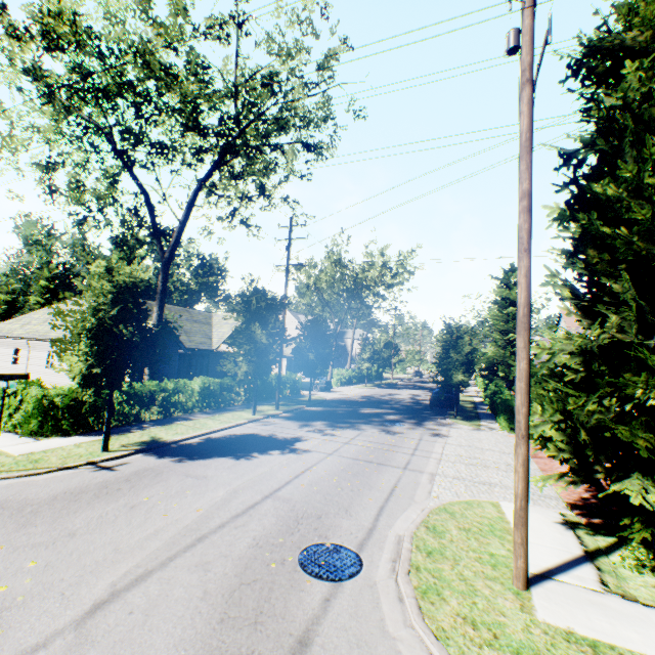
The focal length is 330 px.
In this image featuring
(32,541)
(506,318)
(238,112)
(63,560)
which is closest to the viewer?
(63,560)

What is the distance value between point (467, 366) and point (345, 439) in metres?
10.2

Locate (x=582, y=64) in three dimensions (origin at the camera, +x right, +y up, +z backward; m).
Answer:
(5.95, 6.12, -7.63)

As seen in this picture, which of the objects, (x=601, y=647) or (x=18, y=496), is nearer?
(x=601, y=647)

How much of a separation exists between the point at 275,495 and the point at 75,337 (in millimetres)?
7475

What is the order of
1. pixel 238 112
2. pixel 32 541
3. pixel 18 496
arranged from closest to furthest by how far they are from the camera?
pixel 32 541, pixel 18 496, pixel 238 112

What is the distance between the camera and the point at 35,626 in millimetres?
4043

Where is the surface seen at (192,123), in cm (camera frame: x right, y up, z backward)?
(-697, 1057, -1695)

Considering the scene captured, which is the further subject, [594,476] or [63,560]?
[594,476]

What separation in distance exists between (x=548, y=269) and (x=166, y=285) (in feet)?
60.5

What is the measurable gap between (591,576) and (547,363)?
12.1ft

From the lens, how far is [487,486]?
9617mm

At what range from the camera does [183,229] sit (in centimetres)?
1900

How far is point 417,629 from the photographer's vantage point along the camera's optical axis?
170 inches

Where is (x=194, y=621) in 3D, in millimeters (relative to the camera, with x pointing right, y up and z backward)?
(-1728, -3836, -4270)

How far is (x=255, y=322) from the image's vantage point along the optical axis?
1791cm

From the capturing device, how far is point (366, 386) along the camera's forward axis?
40594 mm

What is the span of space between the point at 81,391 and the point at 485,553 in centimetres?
1201

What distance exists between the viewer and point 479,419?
2134cm

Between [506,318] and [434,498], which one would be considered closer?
[434,498]

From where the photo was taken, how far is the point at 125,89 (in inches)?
563

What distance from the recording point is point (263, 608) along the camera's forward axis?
4566 millimetres

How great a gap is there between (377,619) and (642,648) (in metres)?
3.39
